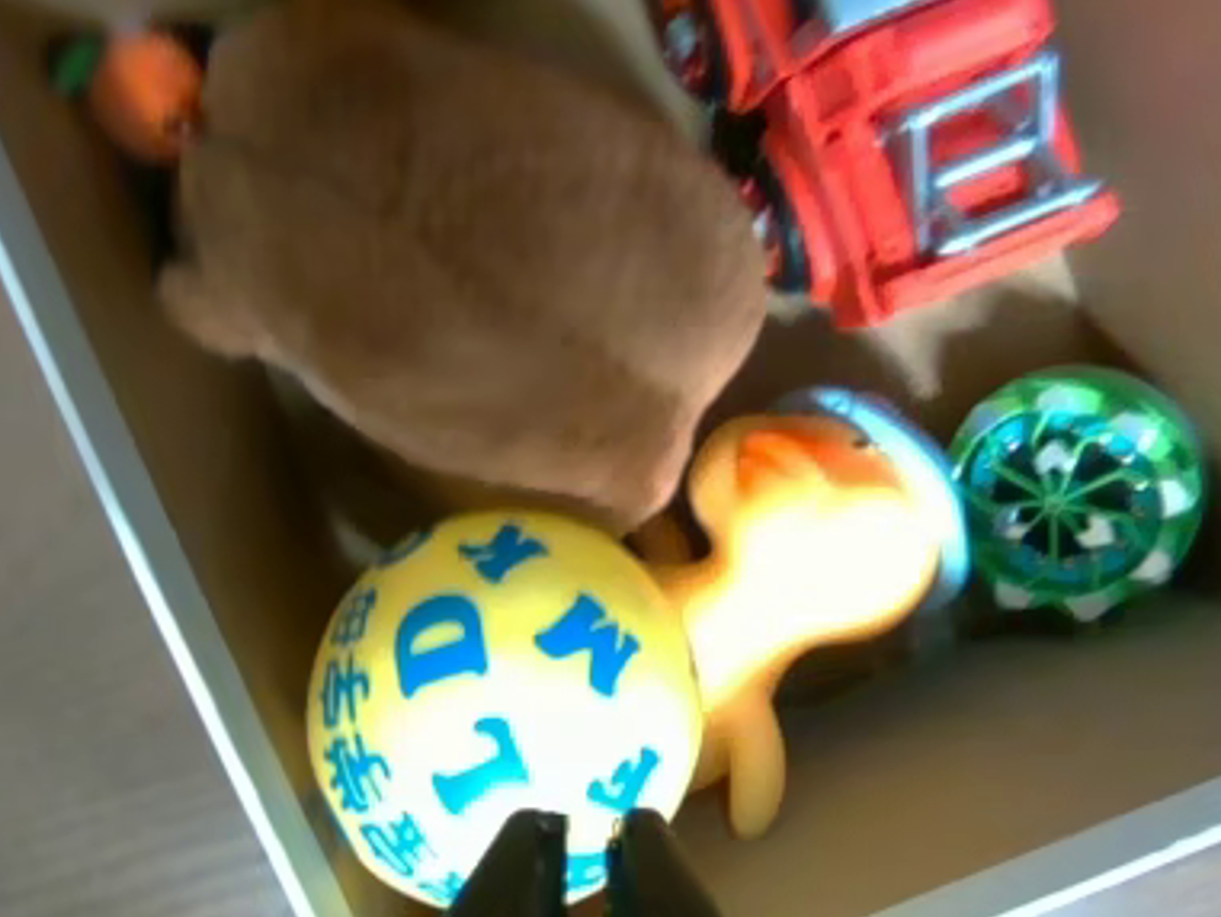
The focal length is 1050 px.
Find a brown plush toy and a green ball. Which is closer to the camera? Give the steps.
Brown plush toy: at (466, 238), depth ≈ 15.4 cm
Green ball: at (1084, 492), depth ≈ 22.2 cm
Compare the depths: 15.4 < 22.2
Answer: brown plush toy
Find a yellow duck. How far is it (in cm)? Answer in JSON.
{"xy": [822, 559], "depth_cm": 19.3}
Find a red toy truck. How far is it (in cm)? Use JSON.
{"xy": [882, 110], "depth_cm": 17.6}
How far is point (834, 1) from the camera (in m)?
0.164
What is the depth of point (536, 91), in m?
0.161
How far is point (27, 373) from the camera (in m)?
0.235
